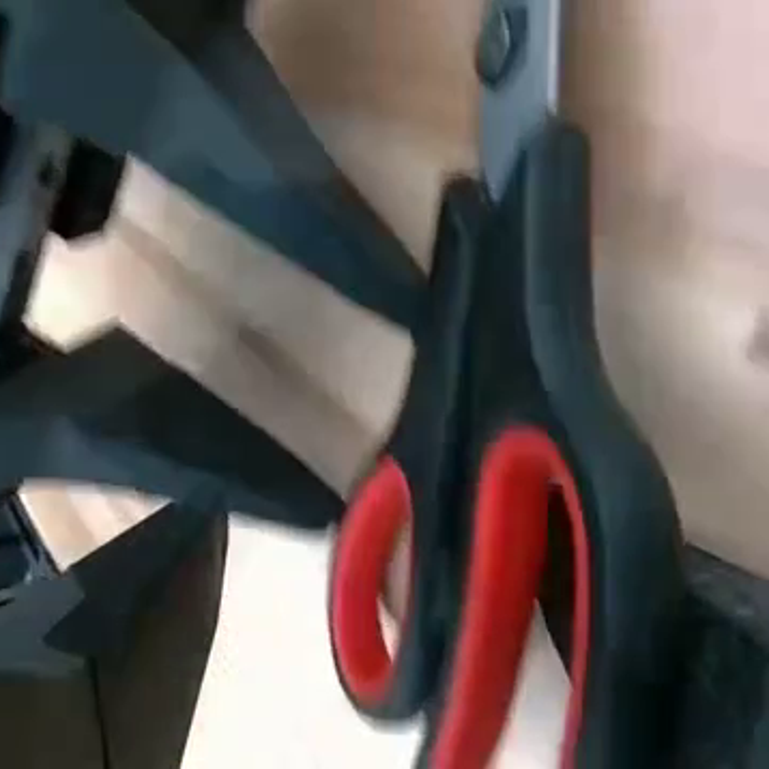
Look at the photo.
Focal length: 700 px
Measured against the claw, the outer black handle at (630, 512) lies right.
